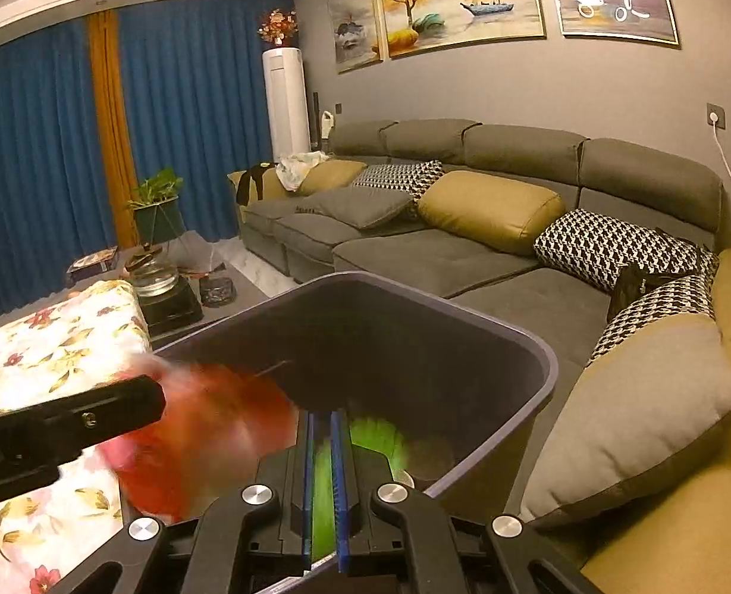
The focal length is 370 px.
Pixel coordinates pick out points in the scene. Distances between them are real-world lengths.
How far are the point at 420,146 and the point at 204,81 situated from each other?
2073 millimetres

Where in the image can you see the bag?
(205, 427)

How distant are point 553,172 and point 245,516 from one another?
5.491 feet

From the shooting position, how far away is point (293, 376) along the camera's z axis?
1.076 ft

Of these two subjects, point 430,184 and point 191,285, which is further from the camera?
point 430,184

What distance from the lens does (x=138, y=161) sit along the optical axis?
2.515 metres

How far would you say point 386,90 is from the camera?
232.6cm

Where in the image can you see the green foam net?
(375,433)

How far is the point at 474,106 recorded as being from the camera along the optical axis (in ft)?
5.927

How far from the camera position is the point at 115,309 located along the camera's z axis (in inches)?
16.92

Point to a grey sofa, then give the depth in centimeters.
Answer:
(443, 243), 148.3 centimeters

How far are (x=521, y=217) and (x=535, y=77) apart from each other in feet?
2.755

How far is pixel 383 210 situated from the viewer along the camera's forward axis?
1679 millimetres

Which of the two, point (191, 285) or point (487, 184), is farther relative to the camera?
point (487, 184)

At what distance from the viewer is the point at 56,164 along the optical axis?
6.763 feet

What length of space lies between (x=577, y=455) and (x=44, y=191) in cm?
346.9

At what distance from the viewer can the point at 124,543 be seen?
0.158 feet

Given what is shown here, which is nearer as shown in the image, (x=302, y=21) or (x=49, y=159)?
(x=49, y=159)

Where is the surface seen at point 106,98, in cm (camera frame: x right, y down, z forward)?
(-204.0, -173.2, 214.9)

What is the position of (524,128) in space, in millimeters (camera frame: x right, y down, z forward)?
(765, -802, 1499)
